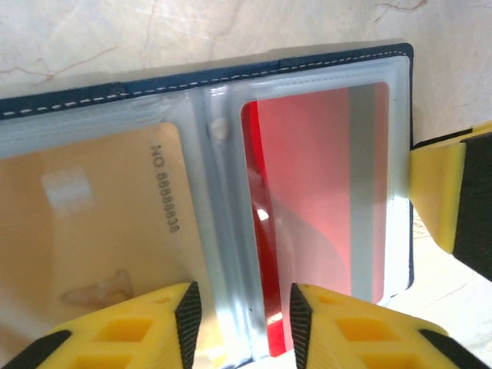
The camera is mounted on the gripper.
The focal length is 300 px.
- How far does the TCP still need to travel forward to reach the level of the red VIP card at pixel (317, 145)? Answer in millimeters. Format: JSON
- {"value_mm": 22}
- Compared with the jaws, is the red VIP card on the left or the right? Format: JSON
- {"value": "right"}
- Up or down, and how much, to bring the fingers in line with the red VIP card in the wrist camera picture? Answer in millimeters. Format: JSON Positive means up.
- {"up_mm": 42}
- Check: the card holder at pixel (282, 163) lies to the left of the end effector? Format: JSON
- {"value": false}
